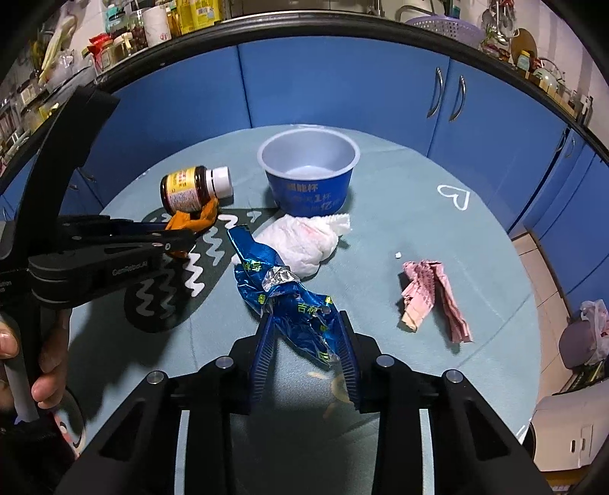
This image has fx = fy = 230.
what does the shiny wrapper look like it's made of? It looks like thin foil or metallized plastic film.
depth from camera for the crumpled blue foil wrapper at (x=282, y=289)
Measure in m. The camera is 0.118 meters from the crumpled blue foil wrapper at (x=282, y=289).
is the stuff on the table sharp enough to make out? yes, reasonably sharp
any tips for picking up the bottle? grip around the body, it could roll
